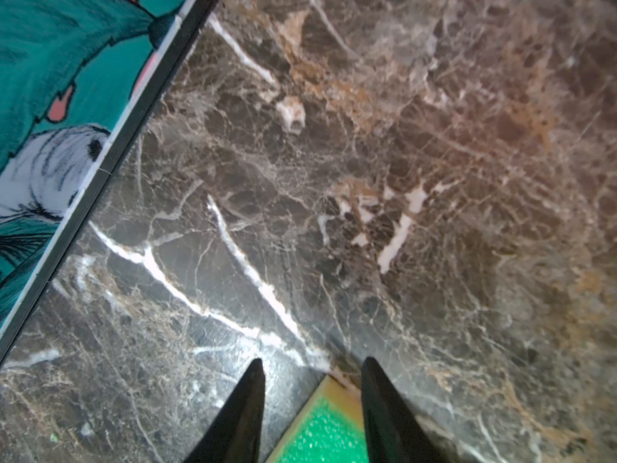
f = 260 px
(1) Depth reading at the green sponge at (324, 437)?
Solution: 10.7 centimeters
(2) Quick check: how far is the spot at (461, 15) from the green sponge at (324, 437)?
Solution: 17.2 centimeters
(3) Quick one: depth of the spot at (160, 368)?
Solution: 14.3 centimeters
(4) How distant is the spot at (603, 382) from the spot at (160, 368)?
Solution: 20.4 centimeters
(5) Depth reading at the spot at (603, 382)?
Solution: 10.7 centimeters
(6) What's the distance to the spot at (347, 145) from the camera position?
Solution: 11.8 centimeters
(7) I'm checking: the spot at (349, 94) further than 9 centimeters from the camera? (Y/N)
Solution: Y
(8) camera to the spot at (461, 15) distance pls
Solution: 10.6 centimeters
